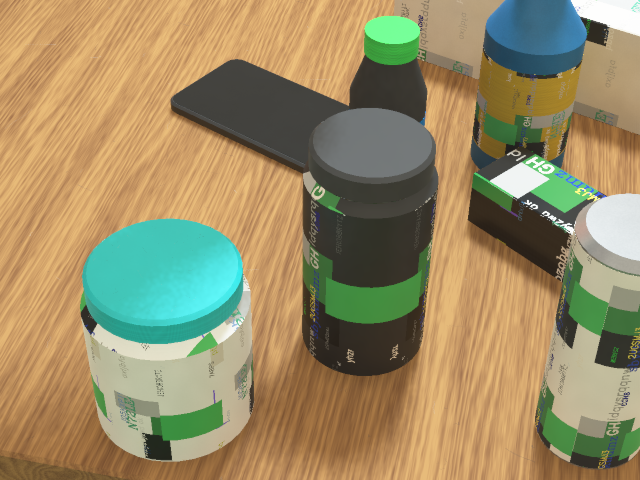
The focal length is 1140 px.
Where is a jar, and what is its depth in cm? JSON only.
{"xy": [367, 239], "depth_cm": 52.6}
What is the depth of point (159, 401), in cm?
51.5
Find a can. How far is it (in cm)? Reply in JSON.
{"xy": [596, 342], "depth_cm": 49.4}
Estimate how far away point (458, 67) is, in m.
0.816
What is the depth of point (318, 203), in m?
0.527
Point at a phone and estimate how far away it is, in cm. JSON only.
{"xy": [257, 110], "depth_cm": 76.6}
